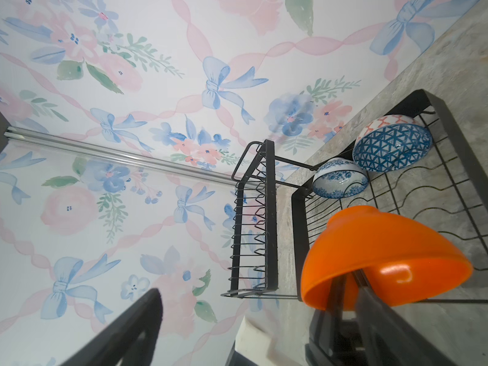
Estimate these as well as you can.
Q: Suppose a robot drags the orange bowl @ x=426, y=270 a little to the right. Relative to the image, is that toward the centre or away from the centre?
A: away from the centre
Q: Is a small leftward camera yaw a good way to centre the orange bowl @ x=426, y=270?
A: no
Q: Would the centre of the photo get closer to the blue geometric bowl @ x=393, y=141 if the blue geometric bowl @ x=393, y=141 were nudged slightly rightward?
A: no
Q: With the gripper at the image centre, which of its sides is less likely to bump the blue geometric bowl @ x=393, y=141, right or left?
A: left
